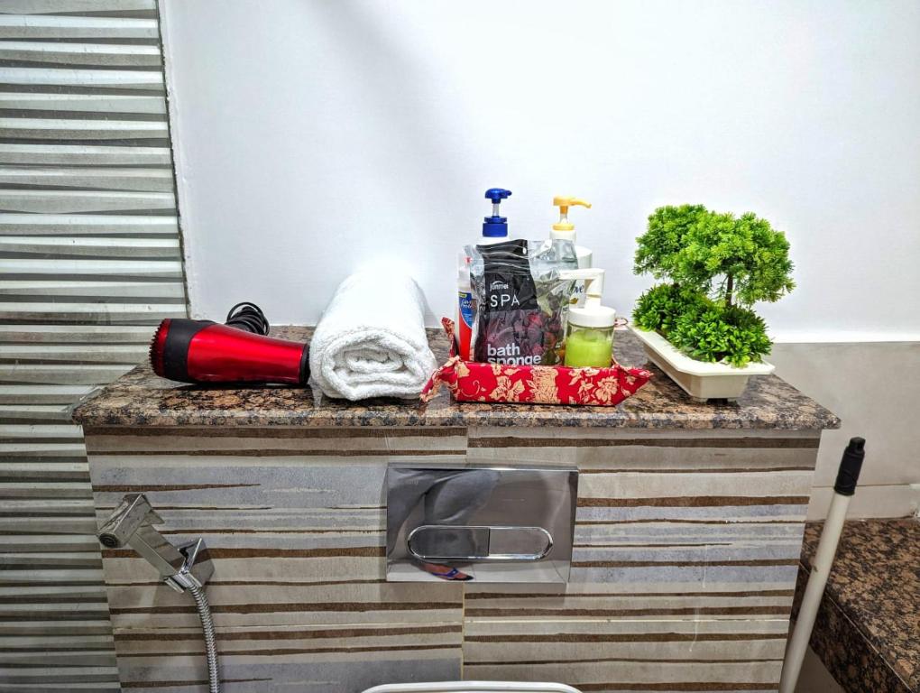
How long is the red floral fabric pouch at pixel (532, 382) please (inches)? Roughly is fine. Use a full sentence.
The real-world length of the red floral fabric pouch at pixel (532, 382) comes to approximately 10 in.
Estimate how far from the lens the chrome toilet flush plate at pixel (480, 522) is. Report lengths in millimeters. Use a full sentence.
The distance between the lens and the chrome toilet flush plate at pixel (480, 522) is 1042 mm.
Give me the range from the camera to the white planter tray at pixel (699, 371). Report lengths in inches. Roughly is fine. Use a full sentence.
The white planter tray at pixel (699, 371) has a depth from the camera of 39 in.
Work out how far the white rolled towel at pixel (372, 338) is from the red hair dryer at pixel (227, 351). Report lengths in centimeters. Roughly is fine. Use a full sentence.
The segment joining the white rolled towel at pixel (372, 338) and the red hair dryer at pixel (227, 351) has a length of 19 cm.
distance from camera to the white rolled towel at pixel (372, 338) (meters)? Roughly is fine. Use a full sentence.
The estimated depth of the white rolled towel at pixel (372, 338) from the camera is 0.96 m.
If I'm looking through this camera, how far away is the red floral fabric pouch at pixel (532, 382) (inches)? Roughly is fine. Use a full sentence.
Measured from the camera, the red floral fabric pouch at pixel (532, 382) is 40 in away.
